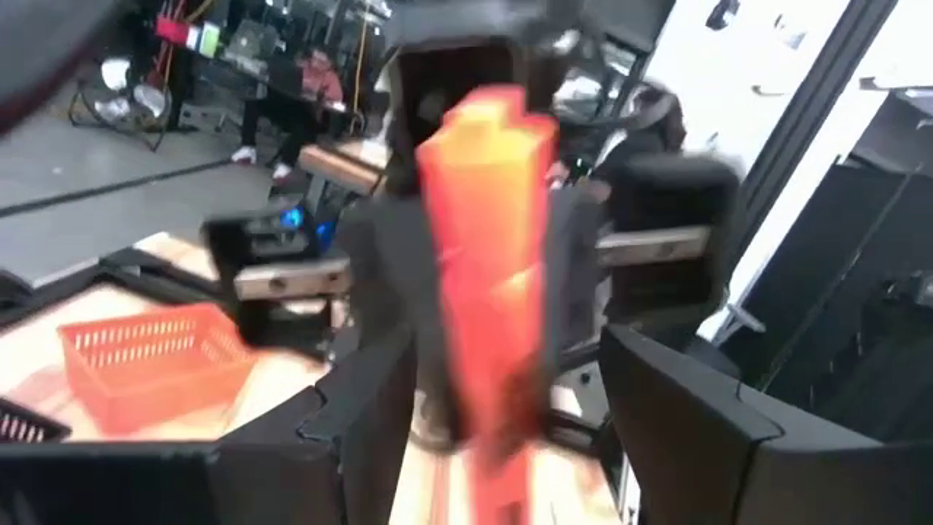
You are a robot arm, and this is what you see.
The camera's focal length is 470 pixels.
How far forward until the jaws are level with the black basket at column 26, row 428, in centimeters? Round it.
19cm
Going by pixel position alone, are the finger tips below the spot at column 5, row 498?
No
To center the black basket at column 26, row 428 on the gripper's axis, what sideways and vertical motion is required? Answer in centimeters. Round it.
Left: 34cm, down: 18cm
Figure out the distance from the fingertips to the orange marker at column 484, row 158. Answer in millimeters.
52mm
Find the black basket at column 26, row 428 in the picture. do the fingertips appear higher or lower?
Higher
